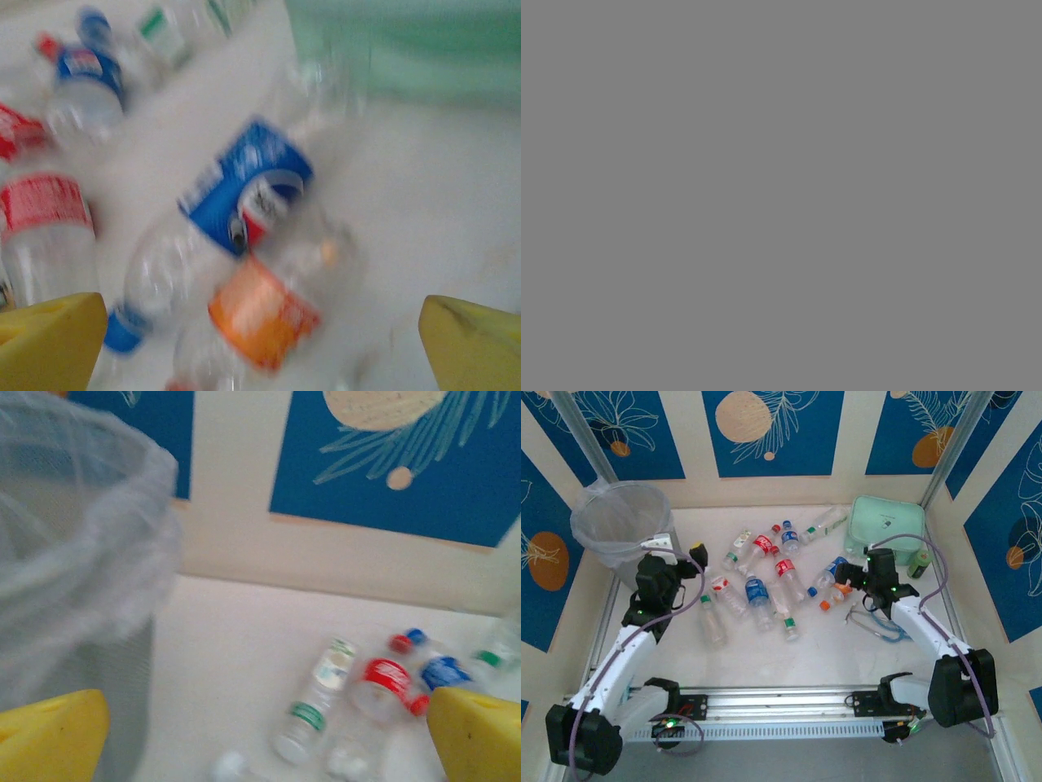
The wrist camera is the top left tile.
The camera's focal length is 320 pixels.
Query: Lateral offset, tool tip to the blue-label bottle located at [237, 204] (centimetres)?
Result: Left 1.5 cm.
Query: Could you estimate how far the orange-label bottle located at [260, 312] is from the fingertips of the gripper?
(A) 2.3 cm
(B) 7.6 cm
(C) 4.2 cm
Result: B
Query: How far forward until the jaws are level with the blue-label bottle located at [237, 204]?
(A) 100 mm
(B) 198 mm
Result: A
